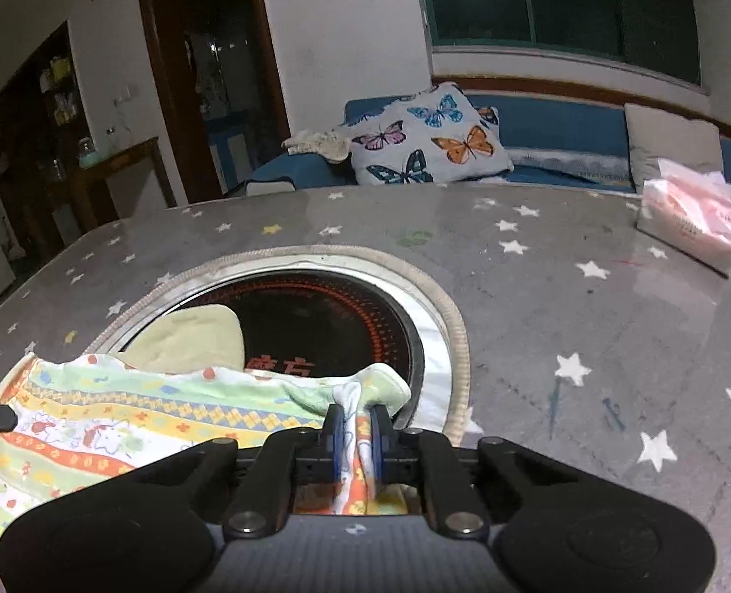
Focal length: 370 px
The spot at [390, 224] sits 369 millimeters from the camera.
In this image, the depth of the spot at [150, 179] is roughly 2233 millimeters.
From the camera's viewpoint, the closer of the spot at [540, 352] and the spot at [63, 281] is the spot at [540, 352].
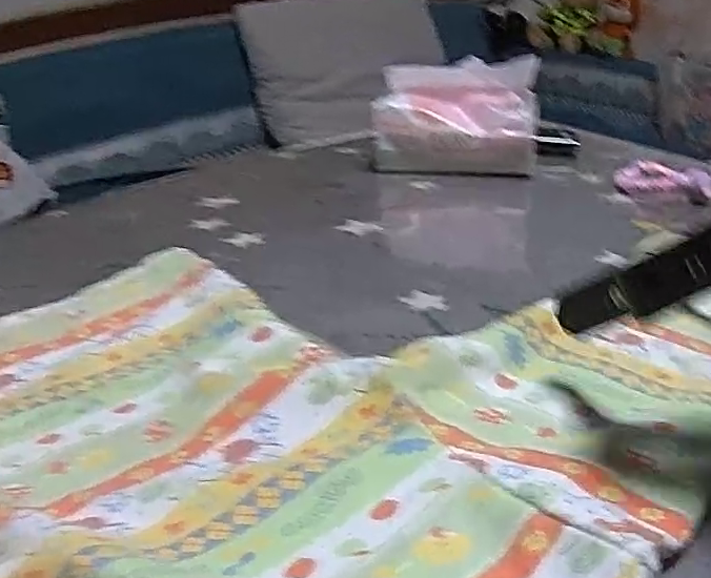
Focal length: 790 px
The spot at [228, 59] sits 2022 millimeters from the camera.
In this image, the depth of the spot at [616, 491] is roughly 234 millimeters.
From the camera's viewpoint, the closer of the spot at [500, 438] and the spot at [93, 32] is the spot at [500, 438].
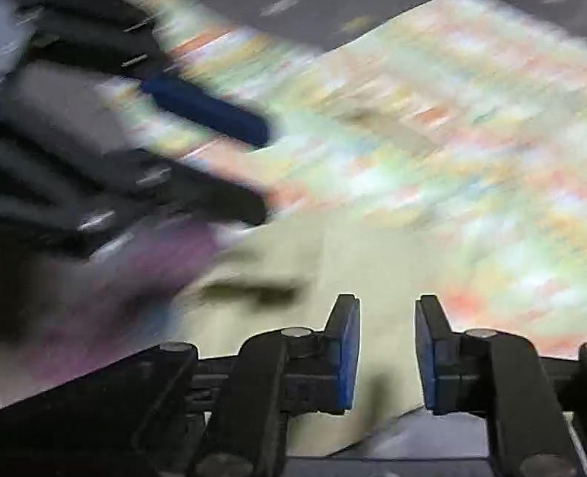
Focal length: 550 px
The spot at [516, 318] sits 234 millimeters from the camera.
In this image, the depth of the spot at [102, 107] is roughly 370 millimeters.
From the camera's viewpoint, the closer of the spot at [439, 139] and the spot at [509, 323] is the spot at [509, 323].
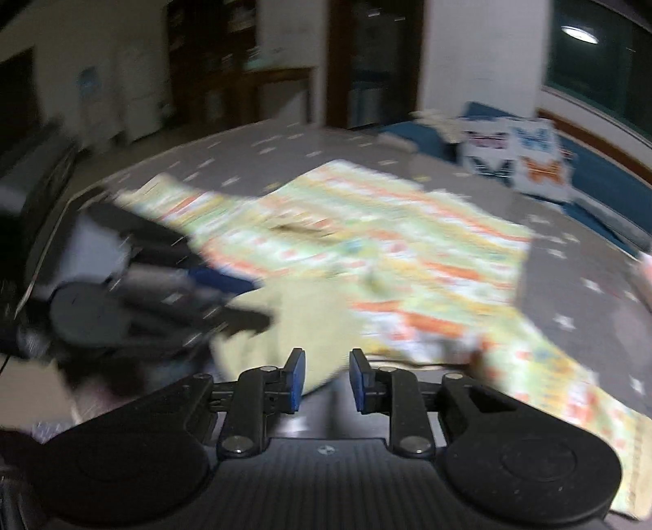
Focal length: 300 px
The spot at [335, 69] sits 2078 millimeters from the camera.
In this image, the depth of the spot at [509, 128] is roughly 1220 millimeters.
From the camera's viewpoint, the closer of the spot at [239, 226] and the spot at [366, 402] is the spot at [366, 402].
